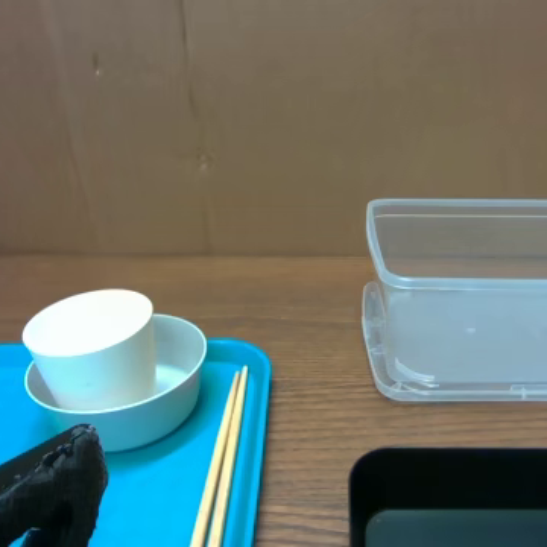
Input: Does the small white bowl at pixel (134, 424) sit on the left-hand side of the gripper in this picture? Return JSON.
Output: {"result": true}
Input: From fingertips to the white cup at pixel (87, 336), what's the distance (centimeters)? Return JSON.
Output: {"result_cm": 27.0}
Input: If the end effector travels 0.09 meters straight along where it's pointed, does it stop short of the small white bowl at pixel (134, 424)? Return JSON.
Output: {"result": true}
